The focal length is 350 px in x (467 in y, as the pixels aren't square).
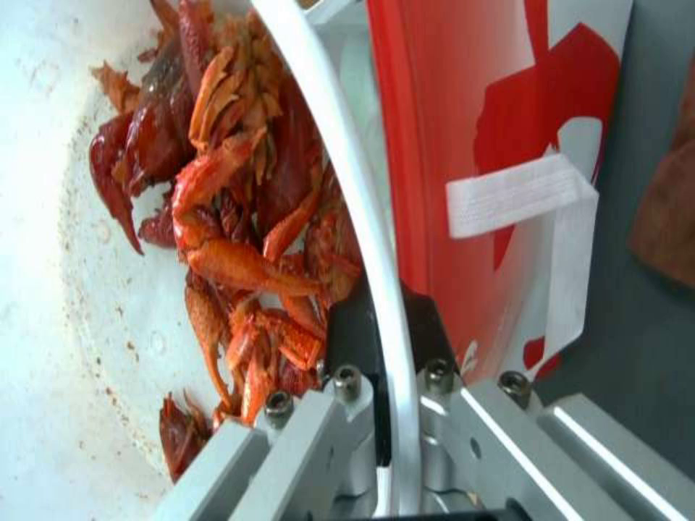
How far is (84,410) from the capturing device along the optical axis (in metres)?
0.20

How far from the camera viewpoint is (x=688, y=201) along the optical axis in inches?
10.74

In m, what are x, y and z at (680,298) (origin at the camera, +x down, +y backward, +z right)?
(0.024, -0.295, 0.282)

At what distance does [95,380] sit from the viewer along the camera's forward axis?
20.7 cm

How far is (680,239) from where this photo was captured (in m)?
0.28

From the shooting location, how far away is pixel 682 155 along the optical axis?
0.898 ft

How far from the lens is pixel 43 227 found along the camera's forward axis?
0.619 feet

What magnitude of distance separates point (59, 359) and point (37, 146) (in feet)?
0.29

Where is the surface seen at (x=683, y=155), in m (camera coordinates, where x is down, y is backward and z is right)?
(-0.062, -0.273, 0.262)

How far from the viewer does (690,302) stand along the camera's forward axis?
0.29 m

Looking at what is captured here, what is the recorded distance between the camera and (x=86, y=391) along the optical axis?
8.08 inches

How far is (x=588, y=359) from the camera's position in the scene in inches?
13.77

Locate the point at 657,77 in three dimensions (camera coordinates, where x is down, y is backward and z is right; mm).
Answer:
(-119, -302, 268)
